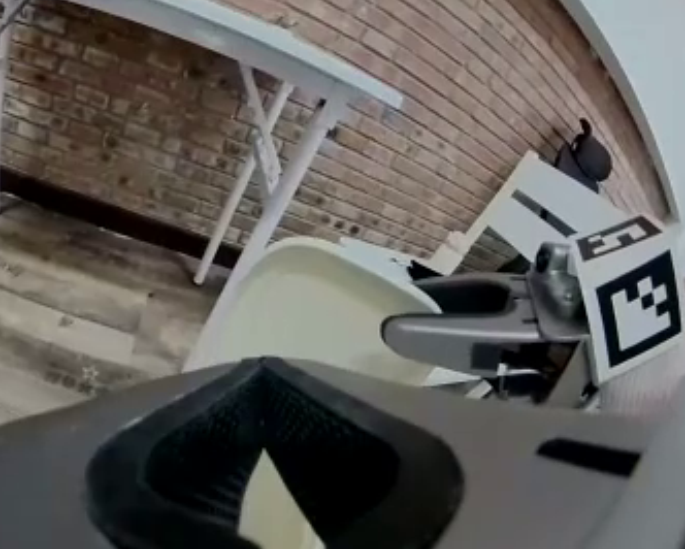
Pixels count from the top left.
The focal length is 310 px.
Operator: The spot at <403, 162> from the spot at <345, 234>, distance in meters? Return JSON.
Robot: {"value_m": 0.33}
Operator: The spot at <114, 230> from the spot at <178, 325>, distance in meters? Return JSON.
Robot: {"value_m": 0.43}
Operator: The spot at <312, 434> from the spot at <44, 343>, distance in meters? Return JSON.
Robot: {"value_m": 0.78}
Operator: Tell me the distance from the viewpoint to the spot at <178, 325>. Answer in meters. Return JSON.
Robot: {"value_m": 0.80}
Operator: what depth is the spot at <403, 162> at
Answer in meters. Return JSON.
Robot: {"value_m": 1.04}
Operator: Work out how far the spot at <44, 343> is from the camera's viewpoint. Answer in meters. Return JSON.
Robot: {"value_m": 0.51}
Operator: Estimate depth: the spot at <314, 234>. Answer in meters. Return JSON.
Robot: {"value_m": 1.13}
